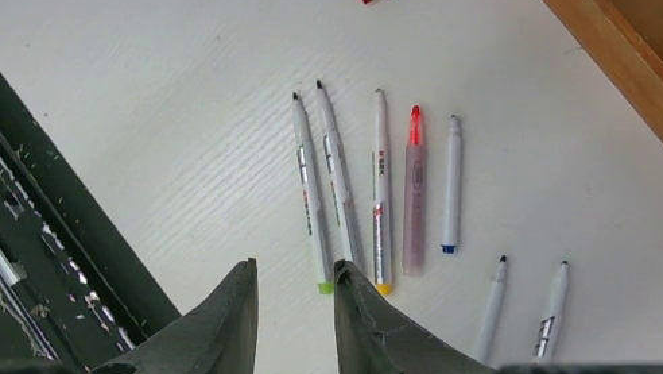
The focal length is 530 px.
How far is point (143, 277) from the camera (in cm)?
38.9
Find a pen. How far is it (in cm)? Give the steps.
Pixel: (299, 119)
Endpoints: (296, 93), (326, 293)
Apparent span = sqrt((326 - 296)**2 + (293 - 93)**2) = 202 px
Physical span ~ 13.3 cm
Distance = focal length * physical span / apparent span = 530 * 13.3 / 202 = 34.9 cm
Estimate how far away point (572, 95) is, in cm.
30.7
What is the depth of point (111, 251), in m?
0.398
